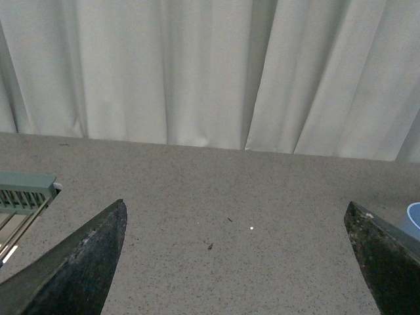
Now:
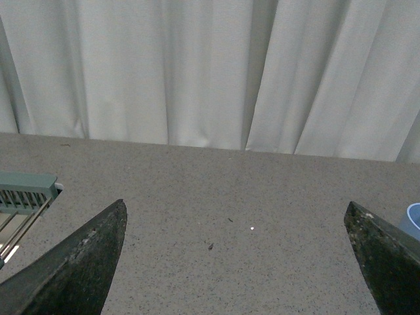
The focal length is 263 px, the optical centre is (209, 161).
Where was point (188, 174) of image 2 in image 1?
[188, 173]
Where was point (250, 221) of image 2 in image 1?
[249, 221]
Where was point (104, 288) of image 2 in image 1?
on the gripper
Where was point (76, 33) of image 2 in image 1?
[75, 33]
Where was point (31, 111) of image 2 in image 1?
[29, 110]
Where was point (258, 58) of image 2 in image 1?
[258, 58]
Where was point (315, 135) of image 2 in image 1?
[314, 135]
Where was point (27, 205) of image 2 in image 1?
[26, 205]
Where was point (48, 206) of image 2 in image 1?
[47, 206]
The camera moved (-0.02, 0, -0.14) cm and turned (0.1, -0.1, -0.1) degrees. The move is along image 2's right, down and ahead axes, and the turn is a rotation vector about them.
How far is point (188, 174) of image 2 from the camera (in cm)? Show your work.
Same point in image 1: (188, 173)
Lens distortion: small
Without the rotation = (188, 173) rotated by (-0.1, 0.1, 0.1) degrees = (188, 173)
Parallax in y = 173 - 174 = -1 px, too small to triangulate
Estimated depth ≈ 57.9 cm
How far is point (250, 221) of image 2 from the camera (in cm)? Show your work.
Same point in image 1: (249, 221)
Lens distortion: small
Without the rotation = (249, 221) rotated by (-0.1, 0.1, 0.1) degrees = (249, 222)
Parallax in x = 249 - 250 = -1 px, too small to triangulate
Estimated depth ≈ 46.9 cm
